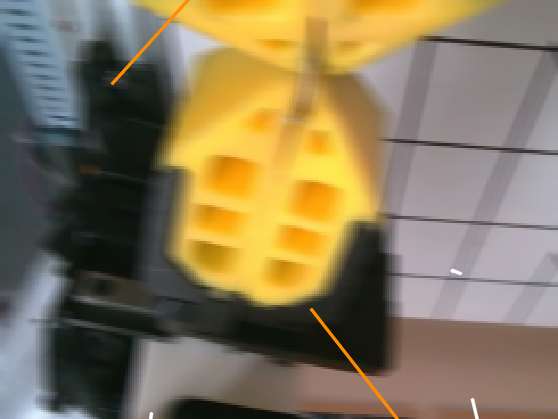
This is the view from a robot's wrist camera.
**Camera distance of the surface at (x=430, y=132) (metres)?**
0.439 metres.

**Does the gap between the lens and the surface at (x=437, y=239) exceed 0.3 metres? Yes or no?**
Yes.

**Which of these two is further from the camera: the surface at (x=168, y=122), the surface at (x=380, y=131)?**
The surface at (x=168, y=122).

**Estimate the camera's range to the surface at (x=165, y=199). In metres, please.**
0.113 metres.

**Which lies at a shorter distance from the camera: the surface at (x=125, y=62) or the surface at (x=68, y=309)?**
The surface at (x=68, y=309).

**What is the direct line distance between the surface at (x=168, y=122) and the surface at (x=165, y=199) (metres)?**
0.361 metres.

